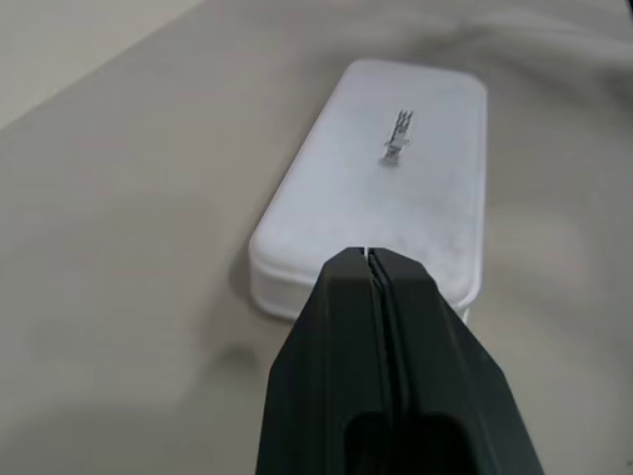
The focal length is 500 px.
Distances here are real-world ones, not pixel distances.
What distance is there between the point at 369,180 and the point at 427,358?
122mm

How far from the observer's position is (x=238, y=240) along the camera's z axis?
18.5 centimetres

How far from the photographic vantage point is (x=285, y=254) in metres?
0.157

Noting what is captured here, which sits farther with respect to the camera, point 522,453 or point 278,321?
point 278,321

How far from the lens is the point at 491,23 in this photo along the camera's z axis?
37.3cm

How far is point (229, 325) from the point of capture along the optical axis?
0.534 feet

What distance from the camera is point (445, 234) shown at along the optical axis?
0.158 m

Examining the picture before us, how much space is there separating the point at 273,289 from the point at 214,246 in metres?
0.036

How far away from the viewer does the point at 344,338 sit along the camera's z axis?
0.209 feet

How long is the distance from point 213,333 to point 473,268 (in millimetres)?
85

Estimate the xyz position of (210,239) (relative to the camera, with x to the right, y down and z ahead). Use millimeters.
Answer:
(-39, 1, 187)

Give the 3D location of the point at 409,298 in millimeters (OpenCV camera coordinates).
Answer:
(13, 9, 70)

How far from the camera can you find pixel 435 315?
0.068 meters

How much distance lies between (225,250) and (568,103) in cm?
23.2

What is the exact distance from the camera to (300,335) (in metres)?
0.070

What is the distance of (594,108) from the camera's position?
29.1 cm

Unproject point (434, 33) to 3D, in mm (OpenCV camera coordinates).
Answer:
(86, -148, 351)

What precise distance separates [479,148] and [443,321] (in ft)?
0.470

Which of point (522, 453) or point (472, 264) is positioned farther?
point (472, 264)

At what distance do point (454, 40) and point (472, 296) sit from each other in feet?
0.848
